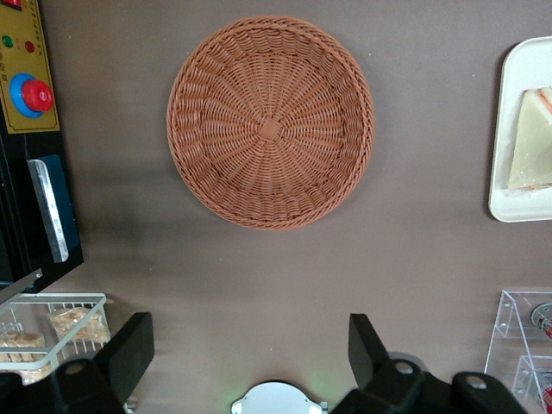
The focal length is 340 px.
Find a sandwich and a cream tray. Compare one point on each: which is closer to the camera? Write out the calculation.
Sandwich: at (531, 143), depth ≈ 47.8 cm
Cream tray: at (511, 203), depth ≈ 52.6 cm
Compare the depths: 47.8 < 52.6
Answer: sandwich
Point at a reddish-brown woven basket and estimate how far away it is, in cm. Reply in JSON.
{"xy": [270, 130], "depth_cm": 50.7}
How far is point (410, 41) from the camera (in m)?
0.469
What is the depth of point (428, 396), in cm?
9.8
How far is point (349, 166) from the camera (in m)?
0.486
